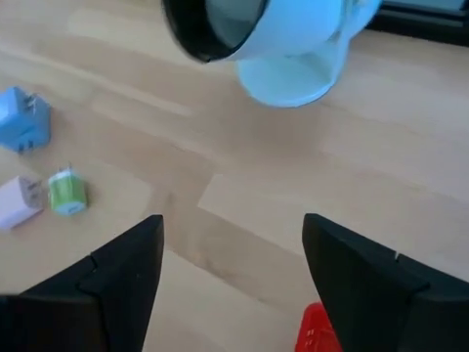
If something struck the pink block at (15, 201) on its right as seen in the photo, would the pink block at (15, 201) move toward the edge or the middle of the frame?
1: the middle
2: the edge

2: the edge

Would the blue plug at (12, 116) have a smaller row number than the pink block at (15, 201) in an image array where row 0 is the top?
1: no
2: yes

2: yes

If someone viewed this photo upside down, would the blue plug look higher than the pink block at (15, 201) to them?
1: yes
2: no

2: no

